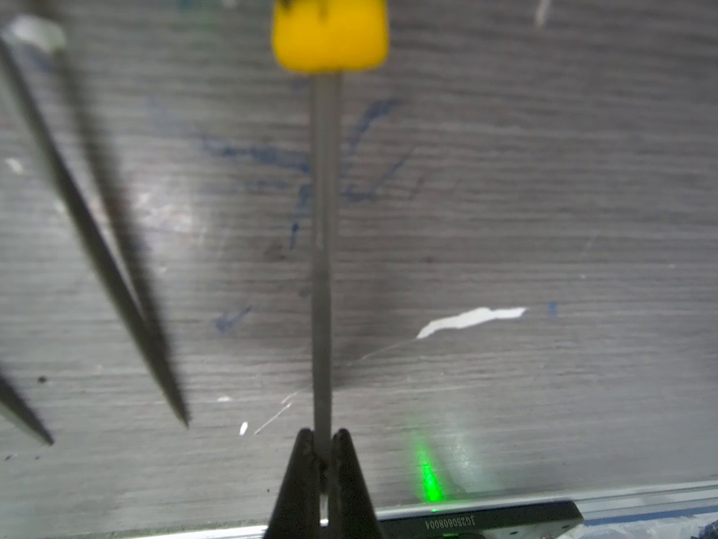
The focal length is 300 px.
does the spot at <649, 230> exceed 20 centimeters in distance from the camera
No

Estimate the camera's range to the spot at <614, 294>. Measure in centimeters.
9.9 centimeters

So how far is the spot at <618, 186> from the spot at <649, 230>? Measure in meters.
0.020 meters

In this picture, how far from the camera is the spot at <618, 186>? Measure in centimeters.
7.6 centimeters

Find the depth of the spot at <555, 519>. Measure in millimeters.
209 millimeters

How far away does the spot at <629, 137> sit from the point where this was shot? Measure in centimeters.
6.9 centimeters

